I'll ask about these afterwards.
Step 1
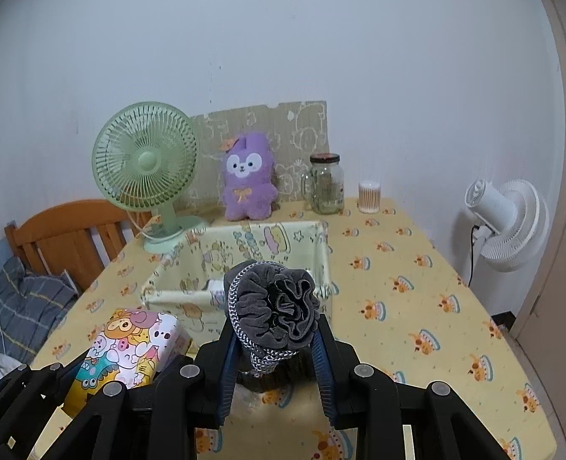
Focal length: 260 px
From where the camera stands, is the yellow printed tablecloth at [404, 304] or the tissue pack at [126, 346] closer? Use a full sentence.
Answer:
Of the yellow printed tablecloth at [404, 304] and the tissue pack at [126, 346], the lower depth value goes to the tissue pack.
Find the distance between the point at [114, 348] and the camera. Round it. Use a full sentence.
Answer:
By my estimate, the point at [114, 348] is 4 inches from the camera.
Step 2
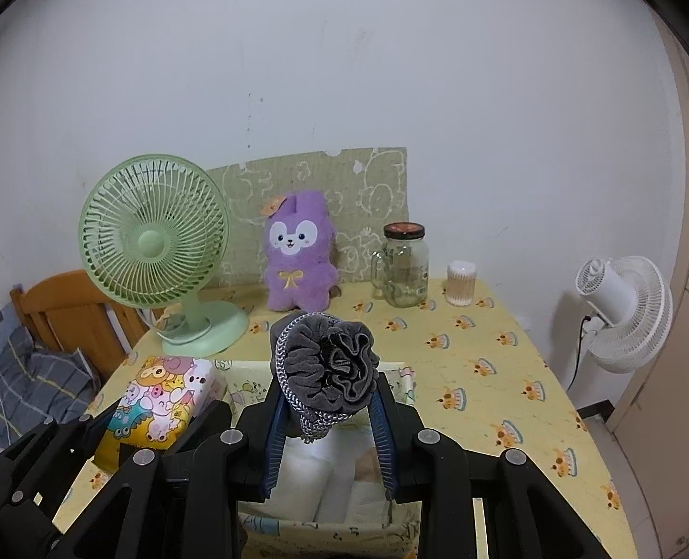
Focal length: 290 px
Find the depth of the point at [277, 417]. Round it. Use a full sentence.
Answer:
In this image, the depth of the point at [277, 417] is roughly 3 inches.
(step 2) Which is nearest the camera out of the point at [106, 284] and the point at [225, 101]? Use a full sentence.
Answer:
Between the point at [106, 284] and the point at [225, 101], the one more in the foreground is the point at [106, 284].
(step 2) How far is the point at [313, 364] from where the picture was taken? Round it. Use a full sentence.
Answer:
The range from the camera to the point at [313, 364] is 4 inches.
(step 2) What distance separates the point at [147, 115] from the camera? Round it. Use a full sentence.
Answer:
Along the camera's viewing axis, the point at [147, 115] is 18 inches out.
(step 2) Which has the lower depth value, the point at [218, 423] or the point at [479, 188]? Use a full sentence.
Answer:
Between the point at [218, 423] and the point at [479, 188], the one closer to the camera is the point at [218, 423].
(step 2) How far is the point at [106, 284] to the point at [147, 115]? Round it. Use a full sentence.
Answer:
The actual distance between the point at [106, 284] and the point at [147, 115] is close to 17 inches.
